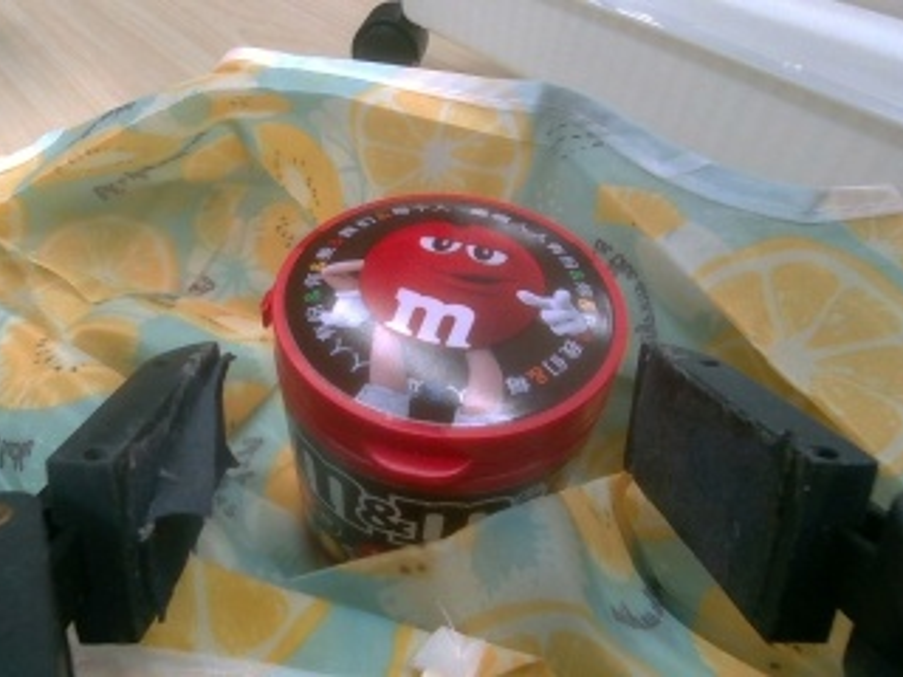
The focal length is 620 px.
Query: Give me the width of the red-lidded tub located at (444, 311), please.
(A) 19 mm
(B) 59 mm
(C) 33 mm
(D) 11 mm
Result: (B) 59 mm
